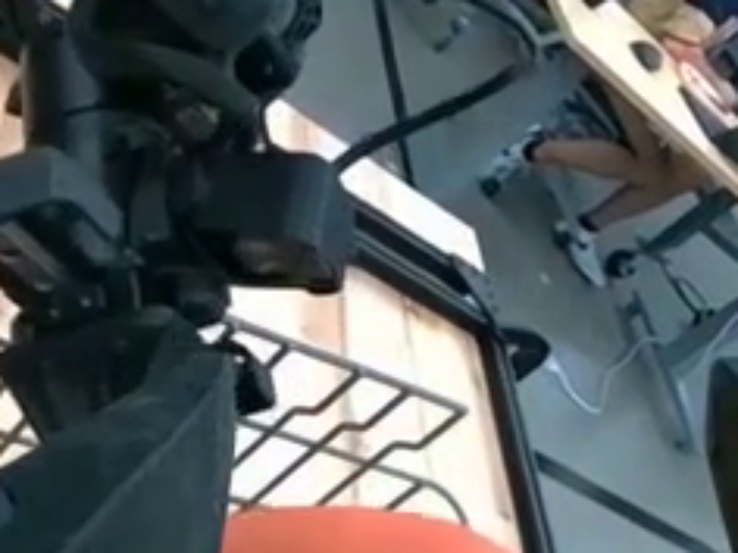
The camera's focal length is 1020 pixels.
- Along the viewing direction, how far away is the point at x=683, y=429 in meters?
- 3.27 m
- Check whether the distance from the camera to the point at x=670, y=545 is below 1 m. (yes/no)
- no
- Under 0.4 m from the camera, the point at x=320, y=485? (yes/no)
- no
- The point at x=695, y=495 and the point at x=523, y=182: distance in meters?
- 1.25 m
- Find the depth of the point at x=692, y=476. Measure in meters.
- 3.16 m
- What's farther from the viewpoint: the point at x=489, y=398 or the point at x=523, y=182?
- the point at x=523, y=182
